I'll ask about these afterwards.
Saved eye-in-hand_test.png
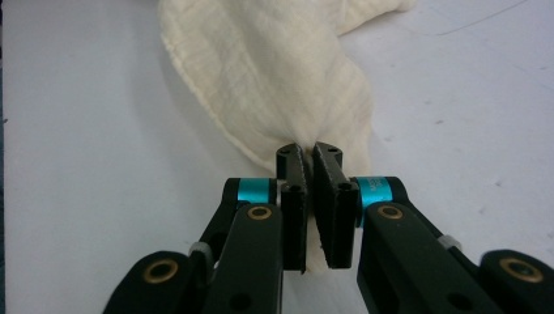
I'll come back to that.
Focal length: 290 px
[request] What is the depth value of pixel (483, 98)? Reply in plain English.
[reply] Close to 16.8 centimetres.
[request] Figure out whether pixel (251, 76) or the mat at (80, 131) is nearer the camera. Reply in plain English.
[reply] Pixel (251, 76) is closest.
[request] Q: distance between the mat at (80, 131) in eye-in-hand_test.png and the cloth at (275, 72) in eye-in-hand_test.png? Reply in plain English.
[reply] Looks like 12.3 centimetres.
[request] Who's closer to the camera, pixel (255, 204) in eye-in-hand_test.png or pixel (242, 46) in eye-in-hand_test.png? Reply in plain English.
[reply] Pixel (255, 204) in eye-in-hand_test.png sits closer.
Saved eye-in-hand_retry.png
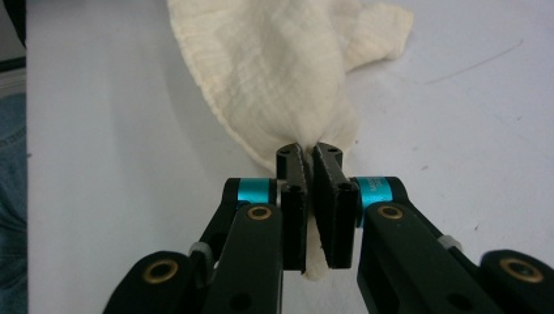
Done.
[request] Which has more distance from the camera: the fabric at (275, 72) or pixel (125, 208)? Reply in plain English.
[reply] It's pixel (125, 208).
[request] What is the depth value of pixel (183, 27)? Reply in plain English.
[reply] Estimated at 16.6 centimetres.
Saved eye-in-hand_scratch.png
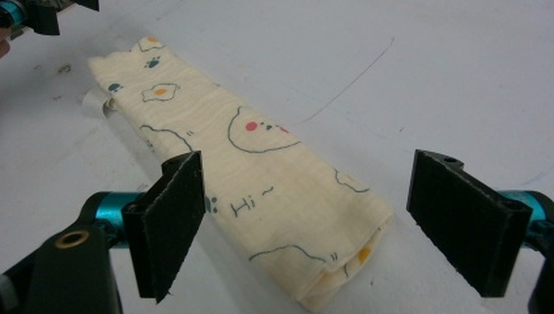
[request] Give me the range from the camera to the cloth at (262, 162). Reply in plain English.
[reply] About 16.9 centimetres.
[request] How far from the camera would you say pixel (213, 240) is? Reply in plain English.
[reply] Depth: 17.1 centimetres.
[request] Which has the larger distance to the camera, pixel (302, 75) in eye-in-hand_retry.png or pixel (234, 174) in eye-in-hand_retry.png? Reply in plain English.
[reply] Pixel (234, 174) in eye-in-hand_retry.png is further.
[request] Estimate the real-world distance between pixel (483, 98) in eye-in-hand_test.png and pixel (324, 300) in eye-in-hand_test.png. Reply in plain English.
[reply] roughly 14.9 centimetres
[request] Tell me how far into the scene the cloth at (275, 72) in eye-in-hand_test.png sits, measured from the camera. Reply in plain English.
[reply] Roughly 12.3 centimetres.
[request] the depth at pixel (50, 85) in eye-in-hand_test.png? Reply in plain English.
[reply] Approximately 18.6 centimetres.
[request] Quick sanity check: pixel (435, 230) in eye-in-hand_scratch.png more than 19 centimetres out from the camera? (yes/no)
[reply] no
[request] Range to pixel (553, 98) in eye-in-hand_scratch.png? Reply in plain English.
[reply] Looks like 17.7 centimetres.
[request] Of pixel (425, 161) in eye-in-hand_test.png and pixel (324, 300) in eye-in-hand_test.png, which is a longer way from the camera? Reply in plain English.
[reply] Pixel (425, 161) in eye-in-hand_test.png, by depth.
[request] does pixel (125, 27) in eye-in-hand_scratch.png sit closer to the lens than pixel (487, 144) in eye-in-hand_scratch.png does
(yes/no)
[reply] no
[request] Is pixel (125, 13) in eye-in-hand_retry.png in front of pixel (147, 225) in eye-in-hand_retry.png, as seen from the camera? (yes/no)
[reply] no
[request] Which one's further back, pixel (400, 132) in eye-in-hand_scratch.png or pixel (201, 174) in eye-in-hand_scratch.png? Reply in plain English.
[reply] My answer is pixel (400, 132) in eye-in-hand_scratch.png.
